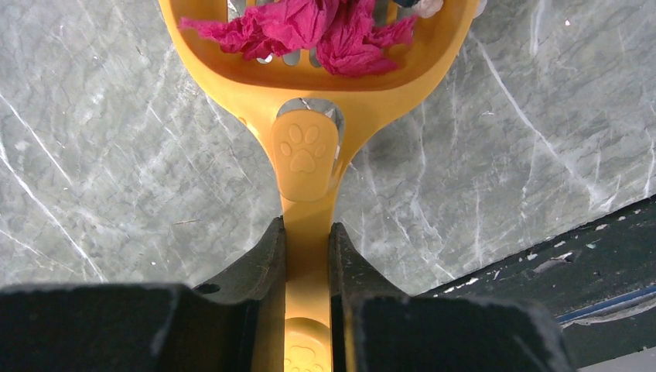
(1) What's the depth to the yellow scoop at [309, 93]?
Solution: 110 mm
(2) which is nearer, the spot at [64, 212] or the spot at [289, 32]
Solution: the spot at [289, 32]
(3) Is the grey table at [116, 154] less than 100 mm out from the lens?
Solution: no
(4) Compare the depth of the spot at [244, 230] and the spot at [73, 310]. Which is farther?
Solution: the spot at [244, 230]
